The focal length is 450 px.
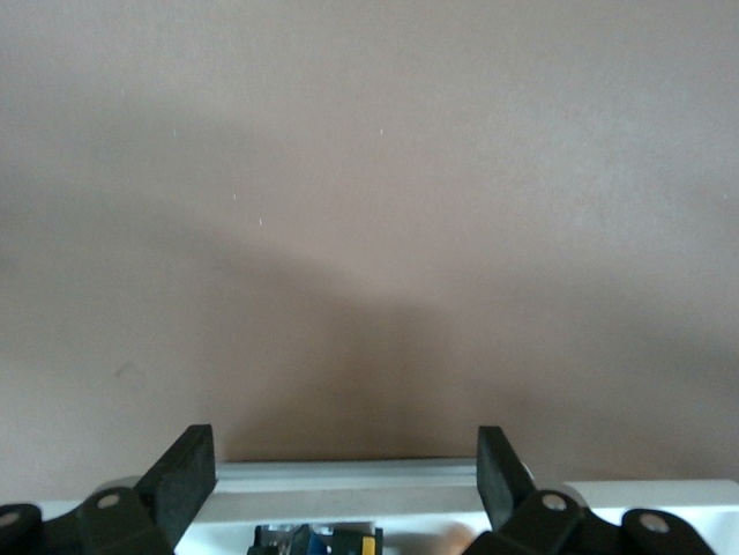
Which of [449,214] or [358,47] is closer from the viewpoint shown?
[358,47]

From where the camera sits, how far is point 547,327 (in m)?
0.357

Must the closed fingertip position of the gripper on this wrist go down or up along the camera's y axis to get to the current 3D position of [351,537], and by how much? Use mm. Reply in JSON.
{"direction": "down", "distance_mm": 104}

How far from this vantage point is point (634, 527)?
9.5 cm

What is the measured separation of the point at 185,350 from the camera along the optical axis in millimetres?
365

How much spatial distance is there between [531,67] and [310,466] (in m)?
0.355

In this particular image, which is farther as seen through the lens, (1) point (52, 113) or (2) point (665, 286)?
(2) point (665, 286)

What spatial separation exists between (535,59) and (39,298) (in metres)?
0.412

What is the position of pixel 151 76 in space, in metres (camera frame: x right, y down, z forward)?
(-0.152, -0.141, 0.305)

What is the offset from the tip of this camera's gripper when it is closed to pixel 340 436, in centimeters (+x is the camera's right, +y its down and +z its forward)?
(-1.8, 7.1, 22.3)

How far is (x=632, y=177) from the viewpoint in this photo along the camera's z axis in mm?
324

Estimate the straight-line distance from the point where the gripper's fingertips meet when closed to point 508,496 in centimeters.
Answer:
6.7

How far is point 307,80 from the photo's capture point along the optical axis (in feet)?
1.002

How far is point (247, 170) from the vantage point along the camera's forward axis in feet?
1.059

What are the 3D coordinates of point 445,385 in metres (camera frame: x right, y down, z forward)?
(0.060, 0.086, 0.373)

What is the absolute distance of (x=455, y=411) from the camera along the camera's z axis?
14.96 inches

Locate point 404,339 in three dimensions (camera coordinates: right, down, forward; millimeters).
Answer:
(25, 46, 361)

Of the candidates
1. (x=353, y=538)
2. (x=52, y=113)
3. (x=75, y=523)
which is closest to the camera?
(x=75, y=523)

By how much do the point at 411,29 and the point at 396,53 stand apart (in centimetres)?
1.8

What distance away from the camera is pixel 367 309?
35.3 cm

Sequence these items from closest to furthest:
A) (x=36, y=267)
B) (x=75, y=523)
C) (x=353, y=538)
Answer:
(x=75, y=523)
(x=353, y=538)
(x=36, y=267)

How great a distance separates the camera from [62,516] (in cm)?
10.5

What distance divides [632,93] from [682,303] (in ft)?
0.550

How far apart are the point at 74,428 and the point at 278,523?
258mm

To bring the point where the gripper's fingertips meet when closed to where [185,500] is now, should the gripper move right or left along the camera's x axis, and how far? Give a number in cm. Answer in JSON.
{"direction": "left", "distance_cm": 4.5}

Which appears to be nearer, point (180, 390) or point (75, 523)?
point (75, 523)

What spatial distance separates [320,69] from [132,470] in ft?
1.227
